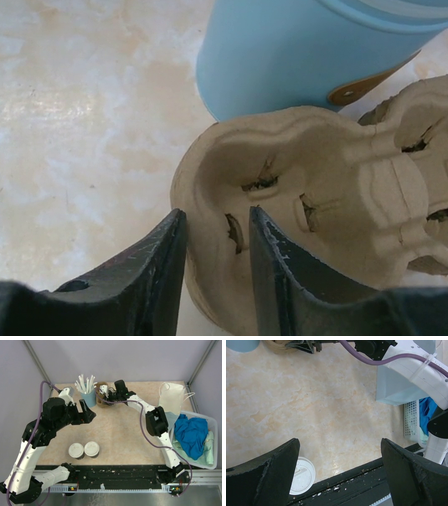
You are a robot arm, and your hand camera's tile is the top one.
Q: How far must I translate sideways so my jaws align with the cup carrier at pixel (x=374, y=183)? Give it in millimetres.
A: right 77 millimetres
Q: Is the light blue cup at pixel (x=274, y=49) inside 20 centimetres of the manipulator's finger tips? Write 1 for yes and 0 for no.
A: 1
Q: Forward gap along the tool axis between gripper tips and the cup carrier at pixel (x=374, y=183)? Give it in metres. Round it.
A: 0.03 metres
